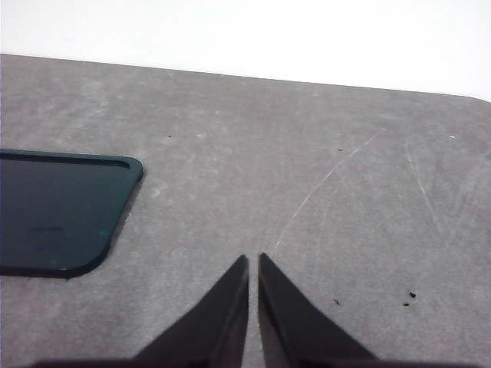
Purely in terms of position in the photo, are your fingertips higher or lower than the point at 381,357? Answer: The fingertips are higher in the photo.
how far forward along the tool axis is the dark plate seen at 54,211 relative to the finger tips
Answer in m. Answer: It's 0.169 m.
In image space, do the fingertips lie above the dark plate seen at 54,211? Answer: No.
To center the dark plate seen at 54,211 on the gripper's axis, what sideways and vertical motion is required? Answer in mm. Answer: Shift 172 mm left and 60 mm down.
